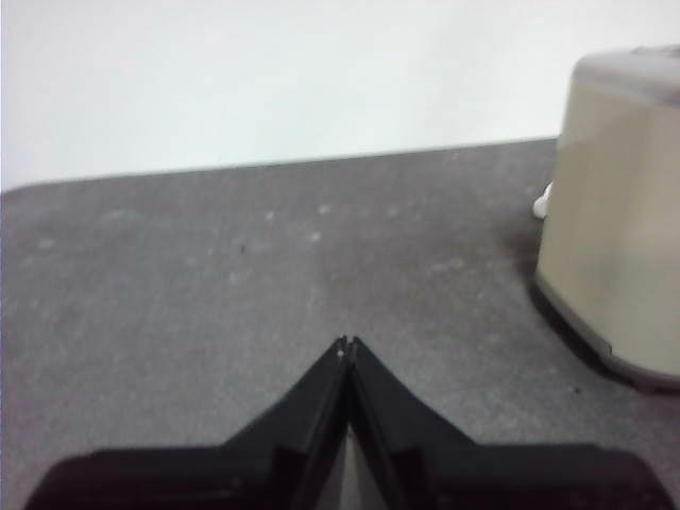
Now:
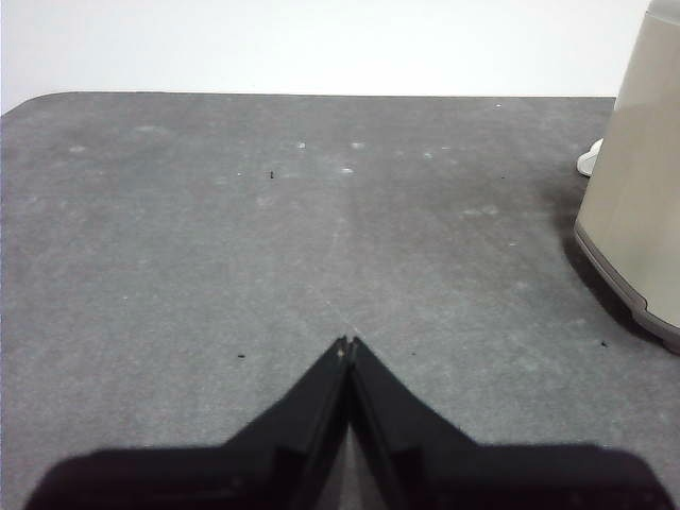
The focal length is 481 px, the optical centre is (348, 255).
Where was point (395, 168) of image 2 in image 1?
[362, 229]
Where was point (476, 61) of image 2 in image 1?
[429, 117]
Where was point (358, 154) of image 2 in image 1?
[326, 219]
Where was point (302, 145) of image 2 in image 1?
[270, 215]
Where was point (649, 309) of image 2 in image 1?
[615, 352]
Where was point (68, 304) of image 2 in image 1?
[44, 412]
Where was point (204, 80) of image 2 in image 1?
[170, 159]
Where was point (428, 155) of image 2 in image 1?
[393, 213]
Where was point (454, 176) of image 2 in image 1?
[419, 232]
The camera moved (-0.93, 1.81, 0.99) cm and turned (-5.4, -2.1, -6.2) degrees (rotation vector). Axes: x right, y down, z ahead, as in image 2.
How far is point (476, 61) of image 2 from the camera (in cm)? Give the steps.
In image 1: (429, 117)
Lens distortion: small
Corrected for the turn = (429, 117) rotated by (5.4, 2.1, 6.2) degrees = (468, 76)
Shift in y = 76 - 61 = 15 px
Pixels from centre = 76 - 255 = -179 px
Depth = (focal length * move down - pixels from centre * move ahead) / shift = (481 * 1.81 - (-179) * 0.99) / 15 = (870.61 - (-177.21)) / 15 = 1047.82 / 15 = 69.9 cm
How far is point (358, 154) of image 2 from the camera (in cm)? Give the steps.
In image 1: (326, 219)
Lens distortion: small
Corrected for the turn = (326, 219) rotated by (5.4, 2.1, 6.2) degrees = (350, 172)
Shift in y = 172 - 154 = 18 px
Pixels from centre = 172 - 255 = -83 px
Depth = (focal length * move down - pixels from centre * move ahead) / shift = (481 * 1.81 - (-83) * 0.99) / 18 = (870.61 - (-82.17)) / 18 = 952.78 / 18 = 52.9 cm
